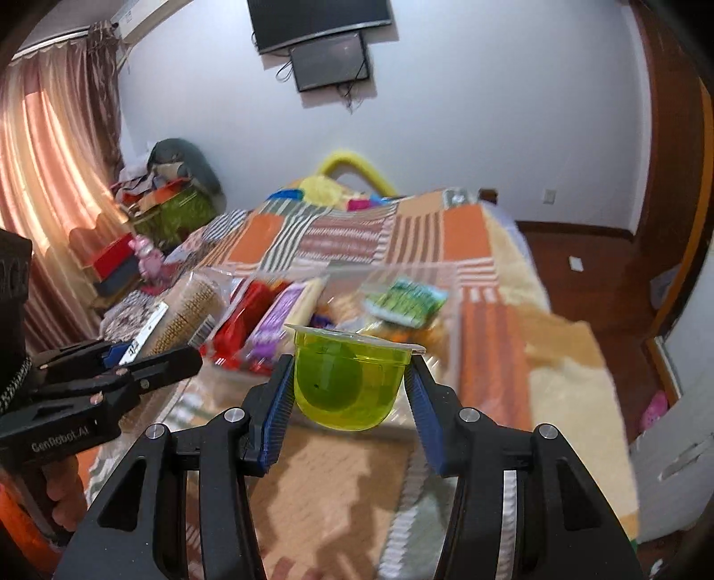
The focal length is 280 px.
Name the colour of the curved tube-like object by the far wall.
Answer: Yellow
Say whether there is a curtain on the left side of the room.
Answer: Yes
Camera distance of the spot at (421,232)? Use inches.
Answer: About 22.9 in
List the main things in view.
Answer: Gripper, jelly cup, clear bin of snack packets, patterned bedspread, curtains, wall-mounted screen
